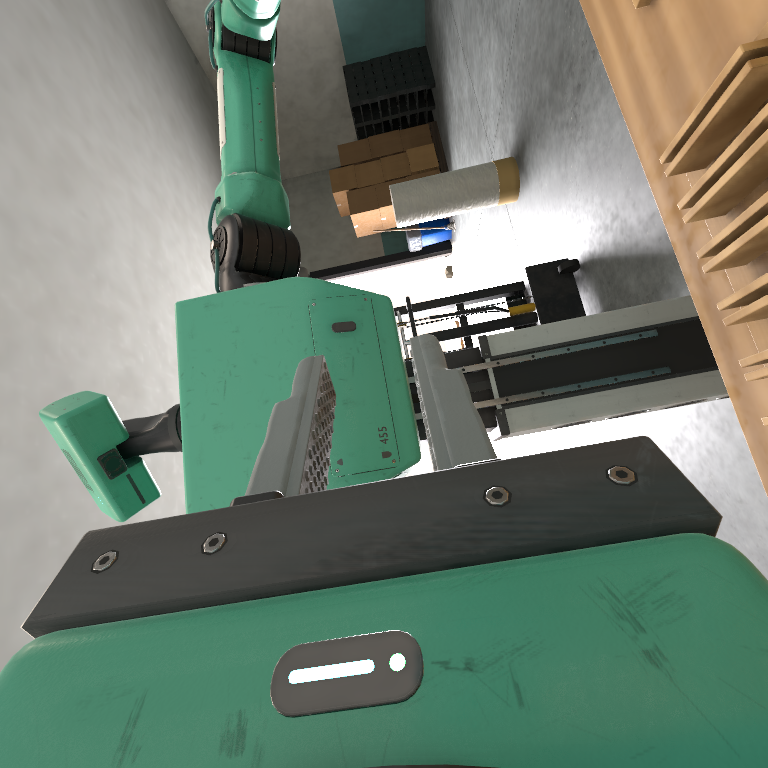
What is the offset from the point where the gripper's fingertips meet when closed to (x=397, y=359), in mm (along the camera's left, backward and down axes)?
(-23, -385, -26)

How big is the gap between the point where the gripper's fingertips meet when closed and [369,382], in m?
0.368

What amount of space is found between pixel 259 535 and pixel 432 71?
7448 millimetres

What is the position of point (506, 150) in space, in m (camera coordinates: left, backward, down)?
(-1.009, -3.416, -1.923)

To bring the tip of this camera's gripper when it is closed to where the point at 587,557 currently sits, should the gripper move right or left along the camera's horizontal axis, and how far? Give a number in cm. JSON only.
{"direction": "right", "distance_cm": 3.4}

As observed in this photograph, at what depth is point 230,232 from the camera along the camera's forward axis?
0.600m

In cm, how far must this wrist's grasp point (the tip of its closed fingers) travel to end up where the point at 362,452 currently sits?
35.5

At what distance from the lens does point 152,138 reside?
4.137 meters

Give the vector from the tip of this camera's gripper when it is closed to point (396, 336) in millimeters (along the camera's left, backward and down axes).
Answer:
(-22, -394, -57)

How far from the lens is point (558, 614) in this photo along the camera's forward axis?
0.171 feet

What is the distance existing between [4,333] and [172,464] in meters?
1.562

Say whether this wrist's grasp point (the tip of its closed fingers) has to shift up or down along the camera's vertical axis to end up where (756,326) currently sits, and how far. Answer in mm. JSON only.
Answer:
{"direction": "up", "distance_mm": 36}

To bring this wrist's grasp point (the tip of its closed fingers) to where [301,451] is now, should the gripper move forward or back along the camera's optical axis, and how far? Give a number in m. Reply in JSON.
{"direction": "back", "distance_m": 0.052}

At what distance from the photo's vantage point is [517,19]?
269.4 centimetres

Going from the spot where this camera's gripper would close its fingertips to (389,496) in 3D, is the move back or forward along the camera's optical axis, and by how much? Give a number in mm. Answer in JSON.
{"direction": "back", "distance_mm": 89}

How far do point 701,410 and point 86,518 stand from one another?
10.687 feet

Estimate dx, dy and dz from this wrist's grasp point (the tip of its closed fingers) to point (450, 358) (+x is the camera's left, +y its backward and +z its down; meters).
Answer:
(-0.123, -0.571, -0.039)

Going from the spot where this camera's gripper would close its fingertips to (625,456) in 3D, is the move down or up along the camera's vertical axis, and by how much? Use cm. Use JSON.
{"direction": "down", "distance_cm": 1.9}

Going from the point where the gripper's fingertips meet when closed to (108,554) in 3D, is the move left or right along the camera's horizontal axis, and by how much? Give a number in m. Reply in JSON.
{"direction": "left", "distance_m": 0.046}

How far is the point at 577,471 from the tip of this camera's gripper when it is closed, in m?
0.103
